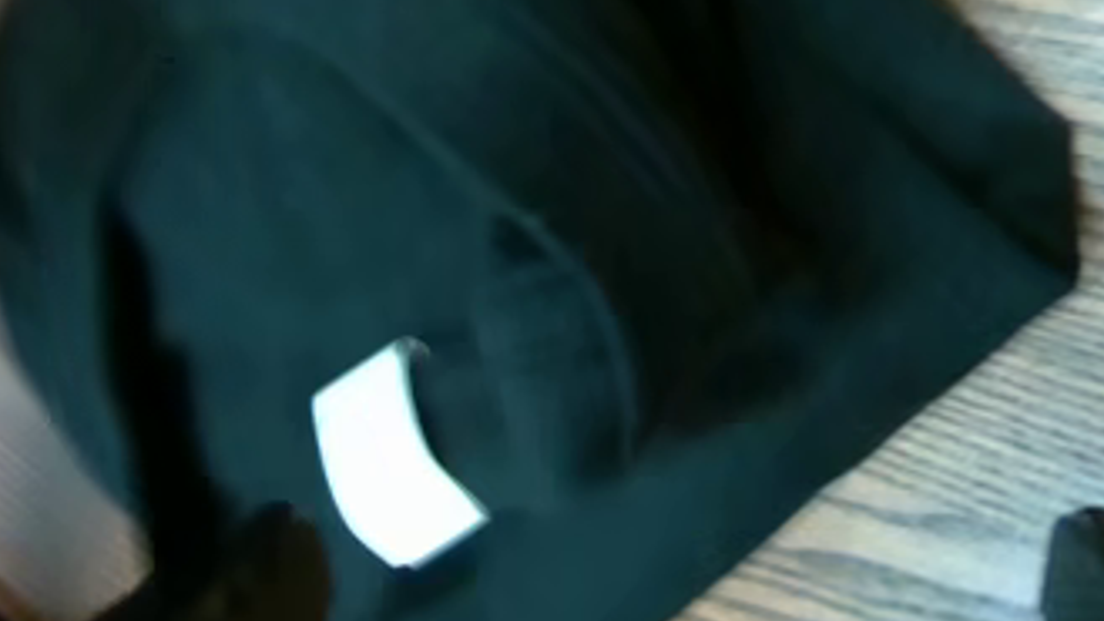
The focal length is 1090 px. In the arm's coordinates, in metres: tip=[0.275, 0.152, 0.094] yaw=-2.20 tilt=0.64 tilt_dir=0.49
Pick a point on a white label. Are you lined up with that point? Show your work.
White label: at (404, 501)
Spot straight below the gripper: (996, 318)
Gap right in the image: about -0.087 m
Gap up in the image: about -0.039 m
Image right, in the arm's axes = (cos(yaw), sin(yaw)) = (cos(-2.20), sin(-2.20)) = (-0.589, -0.808)
Image up, in the arm's axes = (-sin(yaw), cos(yaw)) = (0.808, -0.589)
Move = gap right * image right + gap up * image up = -0.087 * (-0.589, -0.808) + (-0.039) * (0.808, -0.589) = (0.020, 0.093) m
Target = tip + move = (0.275, 0.152) + (0.020, 0.093) = (0.295, 0.245) m
Distance to move = sqrt(0.020^2 + 0.093^2) = 0.095 m
Lined up (within 0.02 m)? 0.095 >= 0.02, so no
